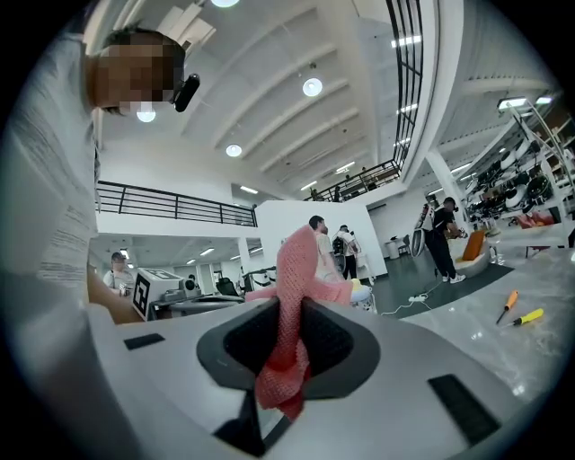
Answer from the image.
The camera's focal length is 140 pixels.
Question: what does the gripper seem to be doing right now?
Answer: It seems to be picking up or moving a piece of cloth over a table.

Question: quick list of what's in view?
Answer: A cloth in the gripper, two screwdriver-like tools on a table, several people, black railings, ceiling lights and a black-and-white marker.

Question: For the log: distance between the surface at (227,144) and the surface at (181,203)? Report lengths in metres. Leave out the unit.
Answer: 2.94

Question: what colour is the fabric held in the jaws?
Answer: Pinkish red

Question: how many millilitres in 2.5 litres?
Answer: 2500 ml

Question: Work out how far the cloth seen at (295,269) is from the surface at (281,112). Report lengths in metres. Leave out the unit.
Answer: 5.46

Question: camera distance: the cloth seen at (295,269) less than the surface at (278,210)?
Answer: yes

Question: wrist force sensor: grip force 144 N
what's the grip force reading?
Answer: 144 N

